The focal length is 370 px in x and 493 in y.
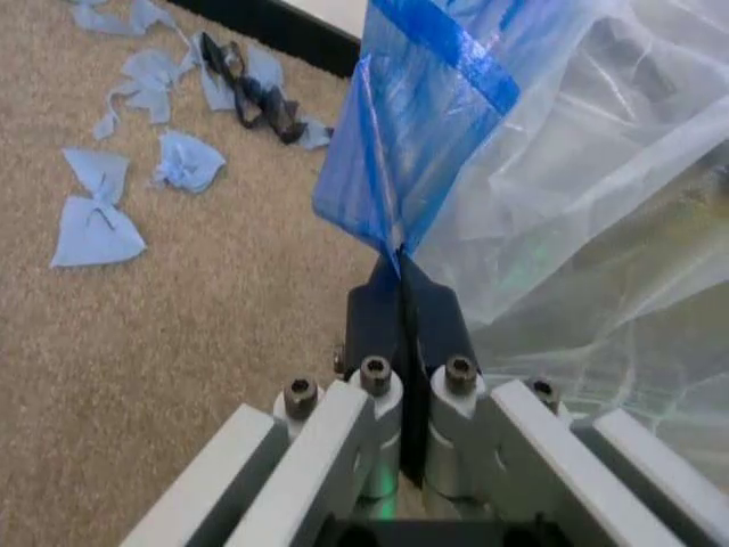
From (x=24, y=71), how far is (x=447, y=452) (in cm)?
44.1

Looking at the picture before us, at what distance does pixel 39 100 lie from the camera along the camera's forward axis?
32.6 centimetres

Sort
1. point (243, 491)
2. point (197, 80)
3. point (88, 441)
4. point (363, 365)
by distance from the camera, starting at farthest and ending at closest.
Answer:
point (197, 80), point (88, 441), point (363, 365), point (243, 491)

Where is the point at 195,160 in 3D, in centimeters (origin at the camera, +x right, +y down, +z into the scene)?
(-16.6, -8.5, 36.5)

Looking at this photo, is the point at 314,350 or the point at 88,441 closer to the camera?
the point at 88,441

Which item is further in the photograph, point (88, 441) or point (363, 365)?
point (88, 441)

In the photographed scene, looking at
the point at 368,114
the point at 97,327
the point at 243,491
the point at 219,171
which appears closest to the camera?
the point at 243,491

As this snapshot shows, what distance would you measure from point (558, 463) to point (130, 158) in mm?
387

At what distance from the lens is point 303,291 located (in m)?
0.363

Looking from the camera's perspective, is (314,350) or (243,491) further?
(314,350)

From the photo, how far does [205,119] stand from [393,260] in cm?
35.6

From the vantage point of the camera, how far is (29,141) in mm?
306

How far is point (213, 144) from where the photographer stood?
39.1cm

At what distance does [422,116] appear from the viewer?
0.116 m

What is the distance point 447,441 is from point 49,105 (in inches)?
16.21

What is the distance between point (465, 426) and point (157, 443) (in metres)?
0.248

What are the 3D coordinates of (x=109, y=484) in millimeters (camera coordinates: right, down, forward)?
(-163, 102, 235)

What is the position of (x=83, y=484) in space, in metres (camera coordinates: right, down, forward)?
(-0.175, 0.099, 0.229)

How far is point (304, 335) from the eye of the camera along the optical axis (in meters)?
0.342

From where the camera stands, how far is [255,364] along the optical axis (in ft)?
1.018

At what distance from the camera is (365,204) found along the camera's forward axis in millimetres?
119

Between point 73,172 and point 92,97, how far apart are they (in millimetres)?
76

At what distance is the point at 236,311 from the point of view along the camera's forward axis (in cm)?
32.3
